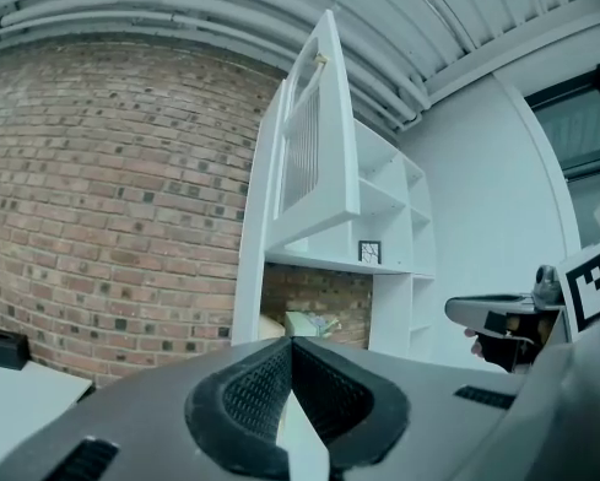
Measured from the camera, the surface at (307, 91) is 351mm away.
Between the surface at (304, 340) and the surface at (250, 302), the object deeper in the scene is the surface at (250, 302).
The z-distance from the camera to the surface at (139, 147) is 547mm.
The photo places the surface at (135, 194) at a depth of 531mm.
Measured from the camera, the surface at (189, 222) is 624mm away.
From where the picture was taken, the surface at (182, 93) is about 656mm away.
